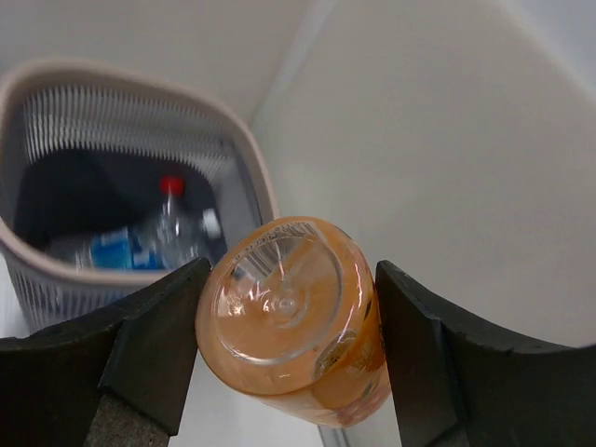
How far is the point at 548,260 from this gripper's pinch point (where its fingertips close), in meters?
0.34

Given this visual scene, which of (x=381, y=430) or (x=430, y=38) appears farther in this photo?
(x=381, y=430)

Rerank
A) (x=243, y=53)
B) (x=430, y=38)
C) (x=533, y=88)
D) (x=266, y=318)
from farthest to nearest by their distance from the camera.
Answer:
1. (x=243, y=53)
2. (x=430, y=38)
3. (x=533, y=88)
4. (x=266, y=318)

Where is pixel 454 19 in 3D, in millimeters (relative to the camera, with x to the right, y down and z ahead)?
(192, -261, 467)

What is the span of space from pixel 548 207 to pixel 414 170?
178 mm

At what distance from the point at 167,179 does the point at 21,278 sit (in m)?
0.25

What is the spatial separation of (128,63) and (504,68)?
61.6 cm

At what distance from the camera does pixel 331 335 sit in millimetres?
104

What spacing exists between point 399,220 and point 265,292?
17.30 inches

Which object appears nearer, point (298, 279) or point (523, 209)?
point (298, 279)

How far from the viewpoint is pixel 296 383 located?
99mm

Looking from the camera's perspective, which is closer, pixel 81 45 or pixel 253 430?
pixel 253 430

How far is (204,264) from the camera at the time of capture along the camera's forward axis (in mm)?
142

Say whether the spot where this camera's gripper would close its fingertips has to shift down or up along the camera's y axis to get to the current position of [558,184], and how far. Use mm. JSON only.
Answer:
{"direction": "up", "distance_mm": 56}

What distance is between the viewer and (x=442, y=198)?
0.48 m

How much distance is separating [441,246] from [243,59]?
0.54 m

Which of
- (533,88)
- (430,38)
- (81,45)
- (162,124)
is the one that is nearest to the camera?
(533,88)

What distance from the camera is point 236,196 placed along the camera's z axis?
1.457 ft

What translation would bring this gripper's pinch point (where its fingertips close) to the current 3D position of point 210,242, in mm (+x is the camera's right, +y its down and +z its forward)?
(-114, 8, 311)

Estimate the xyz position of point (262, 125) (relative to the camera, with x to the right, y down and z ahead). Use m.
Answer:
(-0.107, -0.231, 0.884)

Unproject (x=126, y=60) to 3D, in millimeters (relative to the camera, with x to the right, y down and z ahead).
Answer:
(-326, -291, 655)

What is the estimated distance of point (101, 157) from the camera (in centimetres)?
45.2

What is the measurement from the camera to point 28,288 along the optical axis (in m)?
0.29

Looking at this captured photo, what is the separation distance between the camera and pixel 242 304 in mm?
122

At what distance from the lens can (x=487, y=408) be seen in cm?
6.0

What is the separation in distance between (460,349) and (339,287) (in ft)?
0.16

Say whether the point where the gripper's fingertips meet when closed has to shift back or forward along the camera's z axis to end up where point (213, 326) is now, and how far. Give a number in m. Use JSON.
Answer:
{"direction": "back", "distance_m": 0.034}
